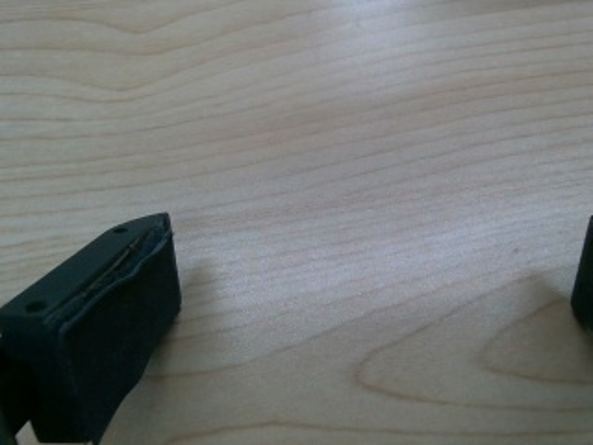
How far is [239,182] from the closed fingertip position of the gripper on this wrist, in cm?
3.8

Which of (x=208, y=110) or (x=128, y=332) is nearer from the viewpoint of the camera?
(x=128, y=332)

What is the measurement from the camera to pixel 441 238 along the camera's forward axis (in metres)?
0.10

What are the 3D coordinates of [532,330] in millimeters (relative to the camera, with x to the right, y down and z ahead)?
(56, 26, 90)

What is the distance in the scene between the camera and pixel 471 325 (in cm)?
9.2

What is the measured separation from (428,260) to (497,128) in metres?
0.05

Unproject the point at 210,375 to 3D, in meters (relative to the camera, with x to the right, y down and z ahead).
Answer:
(-0.019, 0.035, 0.094)

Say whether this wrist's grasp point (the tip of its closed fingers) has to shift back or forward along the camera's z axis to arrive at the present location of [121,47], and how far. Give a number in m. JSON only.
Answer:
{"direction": "forward", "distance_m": 0.030}

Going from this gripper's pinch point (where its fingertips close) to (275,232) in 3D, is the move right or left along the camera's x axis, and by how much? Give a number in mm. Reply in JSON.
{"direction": "left", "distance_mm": 26}

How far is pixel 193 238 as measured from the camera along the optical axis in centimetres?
10.9

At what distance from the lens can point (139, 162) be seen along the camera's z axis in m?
0.12

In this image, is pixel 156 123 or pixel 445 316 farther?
pixel 156 123

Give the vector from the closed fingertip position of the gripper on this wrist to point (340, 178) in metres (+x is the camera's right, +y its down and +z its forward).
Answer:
(-0.008, -0.014, 0.002)

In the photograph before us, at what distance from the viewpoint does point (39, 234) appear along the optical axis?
114mm

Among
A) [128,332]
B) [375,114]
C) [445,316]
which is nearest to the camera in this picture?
[128,332]

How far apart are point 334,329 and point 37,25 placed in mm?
146

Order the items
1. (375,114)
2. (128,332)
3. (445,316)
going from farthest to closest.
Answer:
1. (375,114)
2. (445,316)
3. (128,332)

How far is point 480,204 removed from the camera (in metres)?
0.10

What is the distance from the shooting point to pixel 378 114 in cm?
12.0

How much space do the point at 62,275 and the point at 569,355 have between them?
10.4cm

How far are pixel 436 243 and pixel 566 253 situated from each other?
1.31 inches

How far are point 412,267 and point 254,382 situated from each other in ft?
0.15

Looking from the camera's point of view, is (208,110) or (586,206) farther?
(208,110)

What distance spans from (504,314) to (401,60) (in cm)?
8.4

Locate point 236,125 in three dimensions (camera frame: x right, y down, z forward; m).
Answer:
(-0.018, -0.029, 0.122)

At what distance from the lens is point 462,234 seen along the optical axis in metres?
0.10

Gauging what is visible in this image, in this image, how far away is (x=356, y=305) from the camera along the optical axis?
0.10 meters
